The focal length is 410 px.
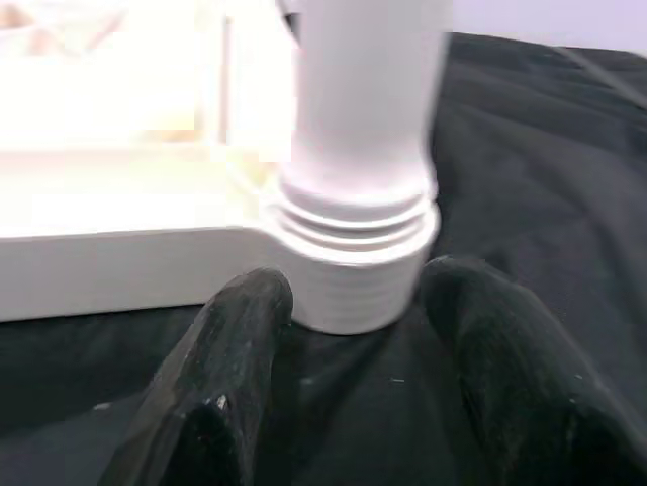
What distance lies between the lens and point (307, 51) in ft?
0.265

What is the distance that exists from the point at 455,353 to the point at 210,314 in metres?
0.049

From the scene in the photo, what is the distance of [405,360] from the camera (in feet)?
0.372

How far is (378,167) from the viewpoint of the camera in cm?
8.9

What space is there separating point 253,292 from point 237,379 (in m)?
0.031

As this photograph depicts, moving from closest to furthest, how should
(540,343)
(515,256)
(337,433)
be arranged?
(540,343), (337,433), (515,256)

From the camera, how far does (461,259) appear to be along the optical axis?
0.093 metres

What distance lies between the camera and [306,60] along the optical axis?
82 mm

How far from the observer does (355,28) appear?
2.90 inches

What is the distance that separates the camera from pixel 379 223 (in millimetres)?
90

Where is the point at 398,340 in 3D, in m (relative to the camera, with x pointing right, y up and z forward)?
(0.022, -0.029, 0.118)

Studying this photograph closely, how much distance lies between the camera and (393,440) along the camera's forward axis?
0.332ft

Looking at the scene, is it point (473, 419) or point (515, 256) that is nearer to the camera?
point (473, 419)

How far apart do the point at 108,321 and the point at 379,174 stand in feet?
0.294

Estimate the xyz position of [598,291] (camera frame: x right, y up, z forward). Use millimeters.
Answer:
(88, -17, 129)

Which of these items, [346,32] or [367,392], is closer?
[346,32]

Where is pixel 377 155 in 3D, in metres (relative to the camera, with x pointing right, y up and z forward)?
(0.012, 0.018, 0.088)

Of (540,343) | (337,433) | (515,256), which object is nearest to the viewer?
(540,343)

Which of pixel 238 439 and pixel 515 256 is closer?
pixel 238 439

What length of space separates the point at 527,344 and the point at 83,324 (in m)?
0.116

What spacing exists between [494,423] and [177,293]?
0.277 feet

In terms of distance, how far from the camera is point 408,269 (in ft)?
0.341

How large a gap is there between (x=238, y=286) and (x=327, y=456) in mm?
48
